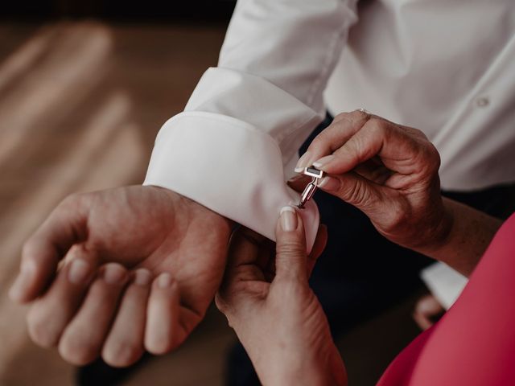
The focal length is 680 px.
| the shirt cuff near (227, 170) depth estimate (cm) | 44.8 |
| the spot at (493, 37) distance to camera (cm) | 49.6 |
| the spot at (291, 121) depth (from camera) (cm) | 47.8 |
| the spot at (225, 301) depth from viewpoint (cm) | 44.1 |
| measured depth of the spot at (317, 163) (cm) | 43.0 |
